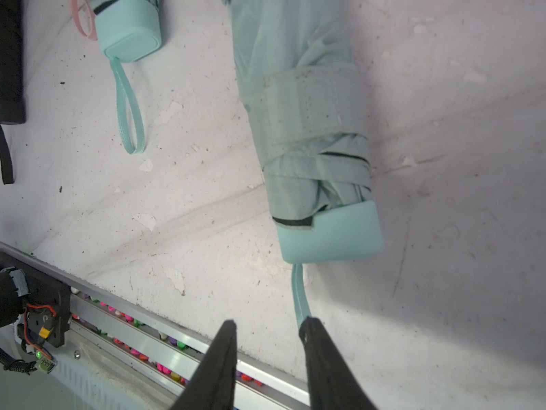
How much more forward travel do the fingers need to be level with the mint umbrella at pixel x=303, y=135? 0.047m.
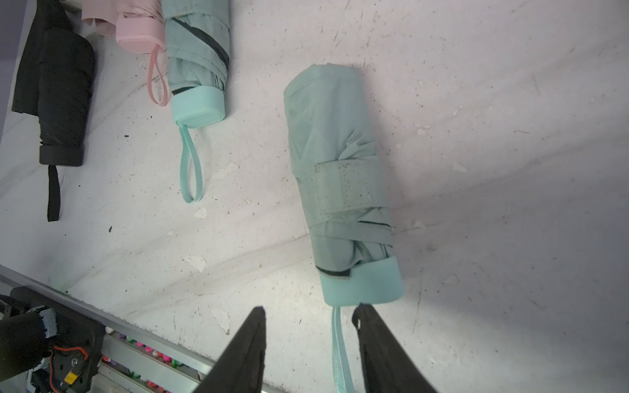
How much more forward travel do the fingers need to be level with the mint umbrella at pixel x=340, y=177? 0.074m.
